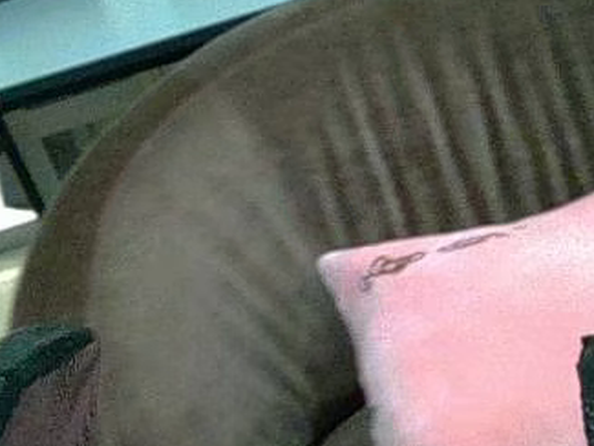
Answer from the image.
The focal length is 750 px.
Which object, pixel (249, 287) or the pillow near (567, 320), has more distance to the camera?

pixel (249, 287)

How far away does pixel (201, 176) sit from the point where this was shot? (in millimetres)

635

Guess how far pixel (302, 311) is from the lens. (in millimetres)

660

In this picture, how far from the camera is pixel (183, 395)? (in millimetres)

556

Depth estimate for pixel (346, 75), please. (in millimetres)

688

